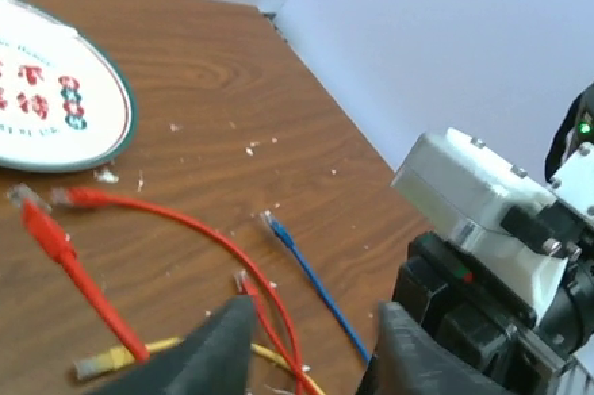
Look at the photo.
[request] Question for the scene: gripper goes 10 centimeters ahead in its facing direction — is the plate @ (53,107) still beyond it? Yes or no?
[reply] Yes.
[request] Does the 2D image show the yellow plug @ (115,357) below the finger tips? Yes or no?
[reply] Yes.
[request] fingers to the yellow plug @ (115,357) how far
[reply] 24.4 centimeters.
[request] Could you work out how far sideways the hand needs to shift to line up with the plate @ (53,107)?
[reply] Left 23.3 centimeters.
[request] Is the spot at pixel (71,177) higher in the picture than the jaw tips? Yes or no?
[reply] Yes.
